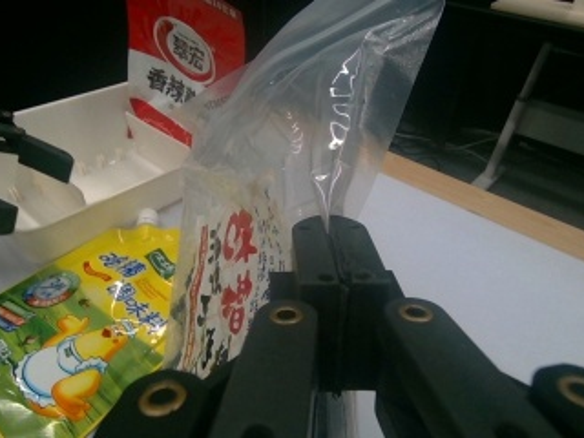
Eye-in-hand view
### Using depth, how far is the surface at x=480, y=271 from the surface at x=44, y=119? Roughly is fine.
48 centimeters

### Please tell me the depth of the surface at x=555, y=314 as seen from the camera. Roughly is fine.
36 centimeters

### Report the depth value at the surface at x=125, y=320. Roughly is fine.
31 centimeters

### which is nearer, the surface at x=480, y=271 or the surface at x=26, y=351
the surface at x=26, y=351

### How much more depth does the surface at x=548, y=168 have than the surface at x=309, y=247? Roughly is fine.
178 centimeters

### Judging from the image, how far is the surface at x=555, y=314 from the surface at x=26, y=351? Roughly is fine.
44 centimeters

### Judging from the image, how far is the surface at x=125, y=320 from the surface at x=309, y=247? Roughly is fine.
26 centimeters

